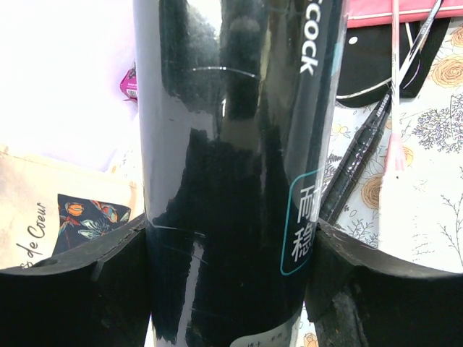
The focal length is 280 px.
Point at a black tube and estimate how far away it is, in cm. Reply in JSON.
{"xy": [235, 105], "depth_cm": 6.8}
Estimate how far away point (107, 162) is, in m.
0.70
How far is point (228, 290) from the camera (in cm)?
8.3
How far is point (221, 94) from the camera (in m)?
0.07
